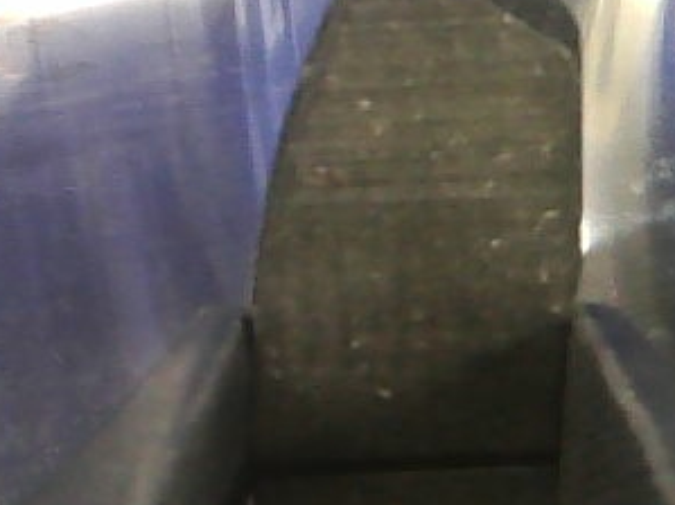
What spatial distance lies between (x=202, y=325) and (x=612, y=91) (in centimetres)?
49.8

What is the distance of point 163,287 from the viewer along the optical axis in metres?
0.438

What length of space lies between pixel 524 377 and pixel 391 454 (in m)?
0.015

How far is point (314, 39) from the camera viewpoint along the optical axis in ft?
0.342

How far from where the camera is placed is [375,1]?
103 mm

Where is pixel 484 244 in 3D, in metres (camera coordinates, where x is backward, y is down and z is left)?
(-0.109, -0.001, -0.014)

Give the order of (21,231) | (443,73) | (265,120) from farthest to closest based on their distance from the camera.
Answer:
1. (265,120)
2. (21,231)
3. (443,73)

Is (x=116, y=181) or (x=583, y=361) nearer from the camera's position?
(x=583, y=361)

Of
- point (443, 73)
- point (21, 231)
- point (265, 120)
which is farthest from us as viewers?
point (265, 120)

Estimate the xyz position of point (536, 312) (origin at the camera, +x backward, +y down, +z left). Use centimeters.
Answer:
(-11.1, 0.6, -2.0)

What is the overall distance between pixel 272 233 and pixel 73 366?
1.029 ft

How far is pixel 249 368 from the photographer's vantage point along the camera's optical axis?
11.0 centimetres

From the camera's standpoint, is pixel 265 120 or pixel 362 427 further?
pixel 265 120

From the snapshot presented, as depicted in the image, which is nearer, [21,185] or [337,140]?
[337,140]

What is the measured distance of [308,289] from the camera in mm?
109

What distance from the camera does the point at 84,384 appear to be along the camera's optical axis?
40.2cm

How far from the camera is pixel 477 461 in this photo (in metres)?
0.117

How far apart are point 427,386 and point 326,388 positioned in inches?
0.40

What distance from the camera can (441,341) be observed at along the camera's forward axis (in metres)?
0.111

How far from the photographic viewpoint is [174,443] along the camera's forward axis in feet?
0.294

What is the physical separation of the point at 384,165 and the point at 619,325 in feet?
0.092

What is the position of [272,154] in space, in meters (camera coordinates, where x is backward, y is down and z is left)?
(-0.501, -0.044, 0.030)
